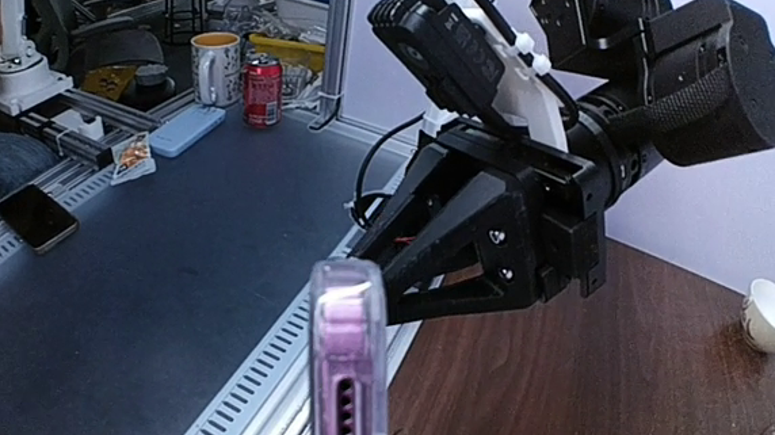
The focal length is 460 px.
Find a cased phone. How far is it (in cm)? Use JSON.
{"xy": [344, 355], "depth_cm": 5.9}
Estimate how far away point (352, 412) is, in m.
0.058
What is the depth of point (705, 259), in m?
0.574
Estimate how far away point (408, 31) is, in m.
0.150
